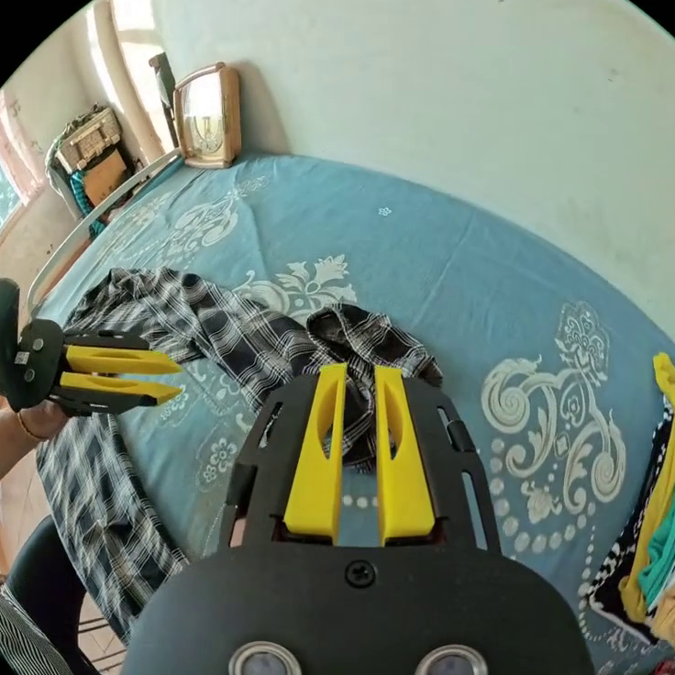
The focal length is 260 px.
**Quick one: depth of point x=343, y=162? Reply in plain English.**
Approximately 0.66 m.

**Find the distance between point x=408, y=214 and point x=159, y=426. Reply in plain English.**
My estimate is 0.60 m.

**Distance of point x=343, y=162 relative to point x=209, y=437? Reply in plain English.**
Best guess: 0.74 m.

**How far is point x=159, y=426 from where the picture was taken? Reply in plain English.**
About 0.35 m.

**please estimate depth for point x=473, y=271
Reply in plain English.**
It's about 0.40 m away.

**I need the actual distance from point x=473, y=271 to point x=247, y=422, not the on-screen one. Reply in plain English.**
About 0.42 m, straight-line.

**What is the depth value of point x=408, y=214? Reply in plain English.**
Depth: 0.49 m.

